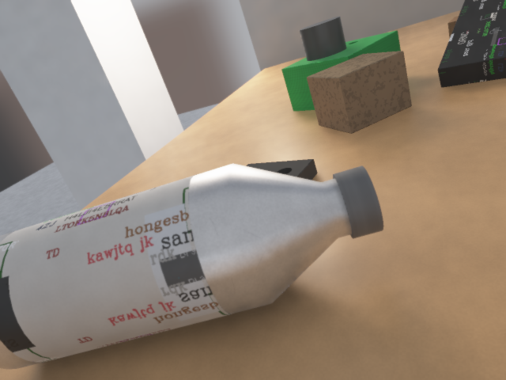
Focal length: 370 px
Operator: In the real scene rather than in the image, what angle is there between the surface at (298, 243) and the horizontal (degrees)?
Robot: about 86 deg
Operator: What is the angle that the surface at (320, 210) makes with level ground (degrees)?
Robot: about 63 deg
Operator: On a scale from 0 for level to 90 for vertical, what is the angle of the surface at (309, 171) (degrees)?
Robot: about 89 deg
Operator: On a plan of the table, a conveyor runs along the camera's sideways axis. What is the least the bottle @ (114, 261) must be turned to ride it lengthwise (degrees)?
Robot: about 0 deg
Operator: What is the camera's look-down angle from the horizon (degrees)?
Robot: about 23 deg
